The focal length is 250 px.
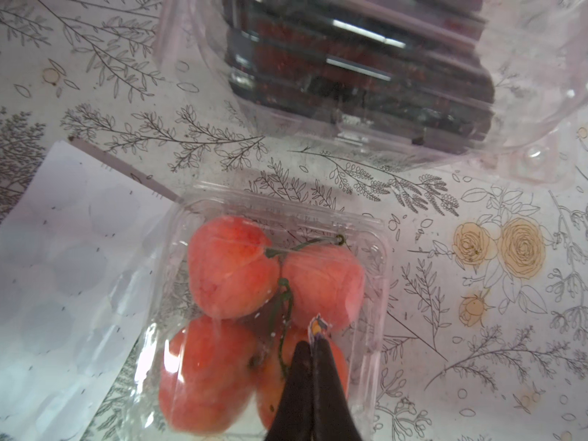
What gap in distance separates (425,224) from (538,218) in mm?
94

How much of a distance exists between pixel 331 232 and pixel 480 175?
11.5 cm

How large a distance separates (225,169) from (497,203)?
18.4 centimetres

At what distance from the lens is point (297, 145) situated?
148mm

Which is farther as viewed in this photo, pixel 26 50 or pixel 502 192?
pixel 502 192

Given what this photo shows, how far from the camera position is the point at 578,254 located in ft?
0.562

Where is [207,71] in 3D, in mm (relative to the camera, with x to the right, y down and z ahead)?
(-49, -80, 145)

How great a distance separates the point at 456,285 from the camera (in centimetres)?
15.7

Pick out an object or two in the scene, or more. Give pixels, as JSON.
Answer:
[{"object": "tiny pale scrap", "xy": [317, 327]}]

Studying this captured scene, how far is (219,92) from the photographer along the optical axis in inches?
5.70

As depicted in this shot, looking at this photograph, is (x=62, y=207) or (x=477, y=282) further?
(x=477, y=282)

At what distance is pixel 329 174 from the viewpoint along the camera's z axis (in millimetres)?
149

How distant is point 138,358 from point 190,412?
51mm

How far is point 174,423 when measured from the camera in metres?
0.100

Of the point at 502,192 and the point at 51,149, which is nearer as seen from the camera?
the point at 51,149

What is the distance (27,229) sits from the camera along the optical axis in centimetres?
12.9

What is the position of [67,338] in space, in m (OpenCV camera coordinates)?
(-0.109, 0.053, 0.129)

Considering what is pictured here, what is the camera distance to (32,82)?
5.26 inches
